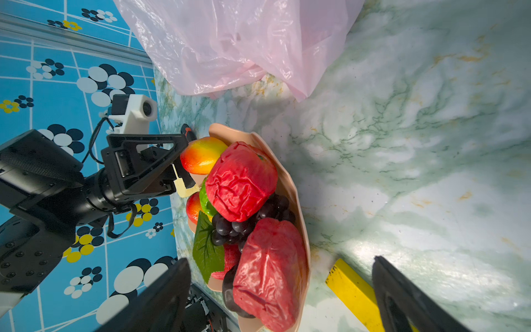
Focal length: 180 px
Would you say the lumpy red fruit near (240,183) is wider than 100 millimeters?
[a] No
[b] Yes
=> a
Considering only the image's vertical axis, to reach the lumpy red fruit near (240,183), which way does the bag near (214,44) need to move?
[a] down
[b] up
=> a
